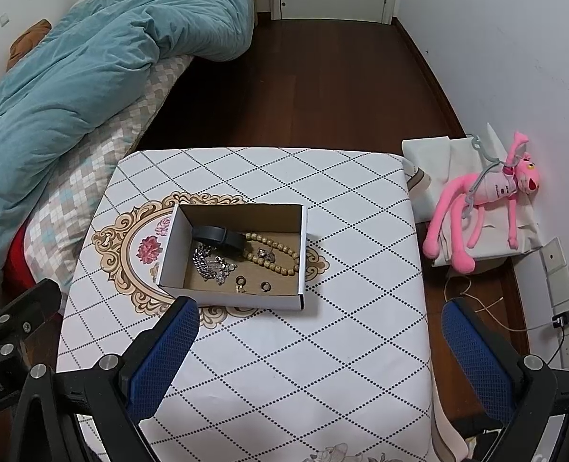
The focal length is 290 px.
measured depth of the point at (214, 26) ... 81.2 cm
depth order the point at (112, 20) vs the point at (112, 93) - farther ... the point at (112, 20)
the point at (347, 285) distance to camera ... 38.9 cm
est. distance the point at (338, 401) to the point at (214, 26) ... 108.9 cm
range to the point at (301, 454) ... 28.4 cm
less depth (the point at (567, 199) vs the point at (338, 401)) ... the point at (338, 401)
the point at (347, 285) to the point at (301, 454) dist ... 23.9 cm
